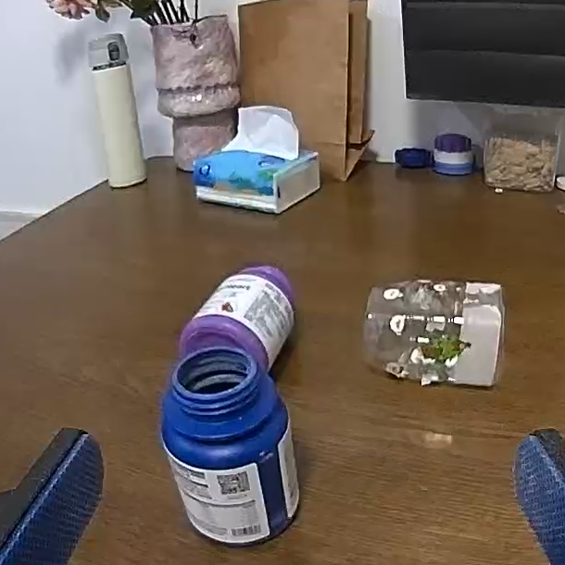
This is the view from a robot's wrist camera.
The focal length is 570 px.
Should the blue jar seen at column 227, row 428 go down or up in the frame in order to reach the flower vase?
Up.

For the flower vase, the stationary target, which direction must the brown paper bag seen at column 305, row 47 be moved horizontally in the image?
Left.

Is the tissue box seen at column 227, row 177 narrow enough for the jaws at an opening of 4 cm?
No.

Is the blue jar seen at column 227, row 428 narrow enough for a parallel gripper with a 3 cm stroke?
No.

